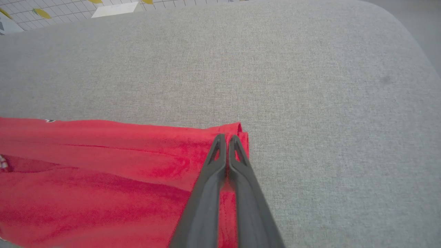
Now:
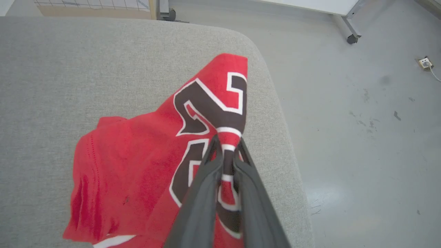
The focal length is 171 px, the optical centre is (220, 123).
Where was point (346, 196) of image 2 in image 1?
out of view
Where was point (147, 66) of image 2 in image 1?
[272, 40]
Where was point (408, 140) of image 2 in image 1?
out of view
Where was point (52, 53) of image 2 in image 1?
[178, 34]
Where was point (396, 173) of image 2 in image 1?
out of view
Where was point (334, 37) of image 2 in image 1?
out of view
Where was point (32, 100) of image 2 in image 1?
[165, 75]
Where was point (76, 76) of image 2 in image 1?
[202, 53]
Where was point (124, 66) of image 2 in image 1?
[247, 41]
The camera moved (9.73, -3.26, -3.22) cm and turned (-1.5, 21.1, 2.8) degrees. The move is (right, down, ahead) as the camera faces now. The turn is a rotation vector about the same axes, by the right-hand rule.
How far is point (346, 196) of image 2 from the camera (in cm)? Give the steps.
Match in image 1: out of view, so can't triangulate
Estimated depth ≈ 62.9 cm
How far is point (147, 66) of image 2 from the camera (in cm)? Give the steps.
Match in image 1: (272, 40)
Lens distortion: small
Without the rotation = (272, 40) rotated by (1.5, -21.1, -2.8) degrees = (204, 37)
Shift in x = 204 - 147 = 57 px
Pixels from centre = 204 - 220 = -16 px
Depth = (focal length * move right - pixels from centre * move ahead) / shift = (171 * 9.73 - (-16) * (-3.22)) / 57 = (1663.83 - 51.52) / 57 = 1612.31 / 57 = 28.3 cm
